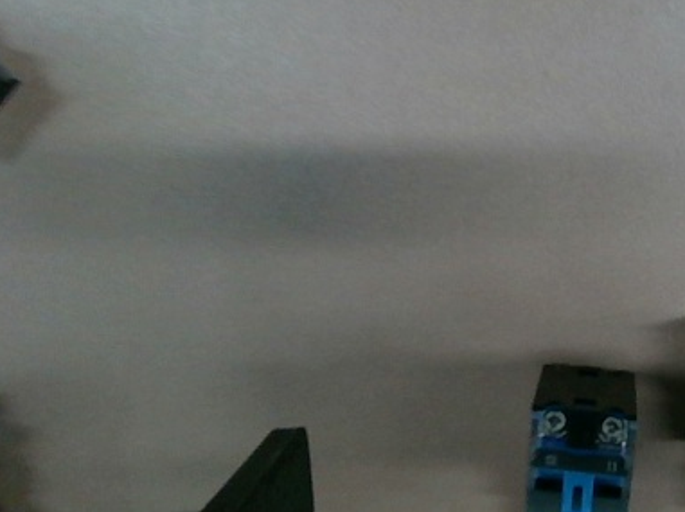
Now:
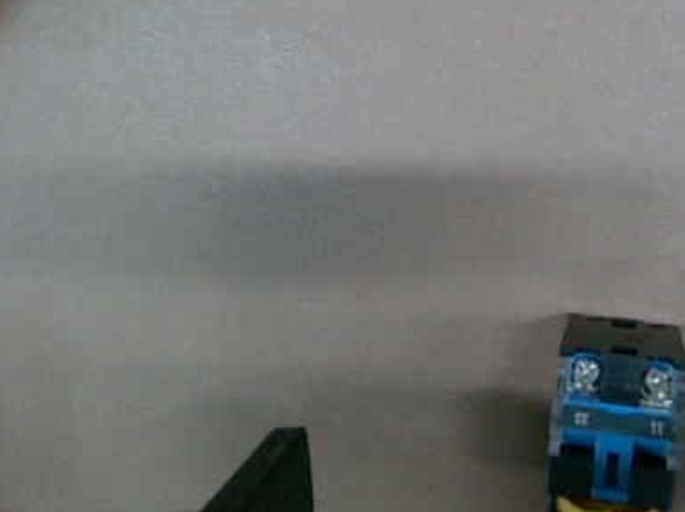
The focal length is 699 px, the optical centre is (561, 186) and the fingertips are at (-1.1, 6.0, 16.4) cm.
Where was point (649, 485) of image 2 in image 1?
[608, 511]
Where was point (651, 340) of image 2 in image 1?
[608, 390]
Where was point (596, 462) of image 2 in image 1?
[564, 494]
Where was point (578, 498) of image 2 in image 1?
out of view
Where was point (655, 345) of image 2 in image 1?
[611, 396]
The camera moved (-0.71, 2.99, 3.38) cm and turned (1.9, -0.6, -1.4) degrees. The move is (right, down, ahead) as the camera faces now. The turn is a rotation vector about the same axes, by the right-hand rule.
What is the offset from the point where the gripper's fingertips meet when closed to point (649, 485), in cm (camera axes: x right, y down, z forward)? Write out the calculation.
Same point in image 1: (608, 511)
Lens distortion: small
Without the rotation = (608, 511) rotated by (-1.9, 0.6, 1.4) degrees = (608, 541)
Parallax in y = 541 - 485 = 56 px
Pixels from centre = 541 - 186 = 355 px
Depth = (focal length * move down - pixels from centre * move ahead) / parallax = (699 * 2.99 - 355 * 3.38) / 56 = (2090.01 - 1199.9) / 56 = 890.11 / 56 = 15.9 cm
Right of the camera = (x - centre x) * depth / focal length = (649 - 561) * 15.9 / 699 = 2.0 cm
Down from the camera = (y - centre y) * depth / focal length = (485 - 186) * 15.9 / 699 = 6.8 cm
From the fingertips = (right, down, depth) - fingertips = (2.0, 6.8, 15.9) - (-1.1, 6.0, 16.4) = (3.1, 0.8, -0.5) cm
Between the fingers? maybe
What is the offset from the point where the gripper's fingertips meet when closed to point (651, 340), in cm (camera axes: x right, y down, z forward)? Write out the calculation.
Same point in image 1: (608, 390)
Lens distortion: small
Without the rotation = (608, 390) rotated by (-1.9, 0.6, 1.4) degrees = (611, 417)
Parallax in y = 417 - 340 = 77 px
Pixels from centre = 417 - 186 = 231 px
Depth = (focal length * move down - pixels from centre * move ahead) / parallax = (699 * 2.99 - 231 * 3.38) / 77 = (2090.01 - 780.78) / 77 = 1309.23 / 77 = 17.0 cm
Right of the camera = (x - centre x) * depth / focal length = (651 - 561) * 17.0 / 699 = 2.2 cm
Down from the camera = (y - centre y) * depth / focal length = (340 - 186) * 17.0 / 699 = 3.7 cm
From the fingertips = (right, down, depth) - fingertips = (2.2, 3.7, 17.0) - (-1.1, 6.0, 16.4) = (3.3, -2.3, 0.6) cm
Between the fingers? no
